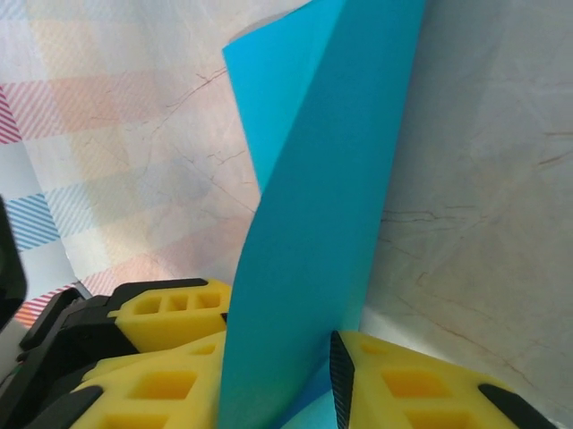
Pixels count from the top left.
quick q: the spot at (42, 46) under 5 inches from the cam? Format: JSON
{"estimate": false}
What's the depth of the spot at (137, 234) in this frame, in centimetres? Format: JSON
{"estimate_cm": 24.9}
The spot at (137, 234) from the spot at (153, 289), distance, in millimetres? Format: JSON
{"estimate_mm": 111}
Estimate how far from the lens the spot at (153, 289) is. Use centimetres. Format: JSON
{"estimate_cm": 15.1}
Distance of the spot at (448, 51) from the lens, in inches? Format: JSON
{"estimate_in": 2.6}
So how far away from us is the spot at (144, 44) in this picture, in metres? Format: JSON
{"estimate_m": 0.150}
